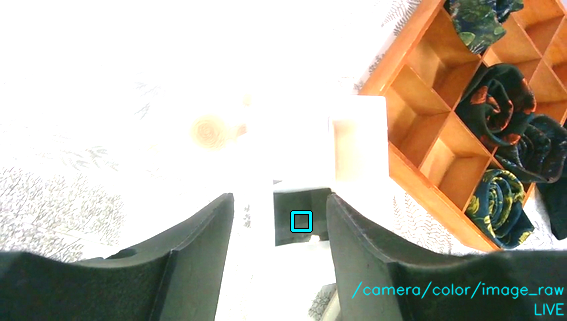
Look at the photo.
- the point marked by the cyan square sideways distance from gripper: Right by 0.019 metres.
